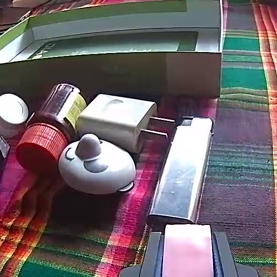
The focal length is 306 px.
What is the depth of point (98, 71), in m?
0.211
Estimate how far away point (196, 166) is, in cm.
15.6
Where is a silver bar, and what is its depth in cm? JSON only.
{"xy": [183, 175], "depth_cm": 15.2}
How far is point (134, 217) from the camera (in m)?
0.146
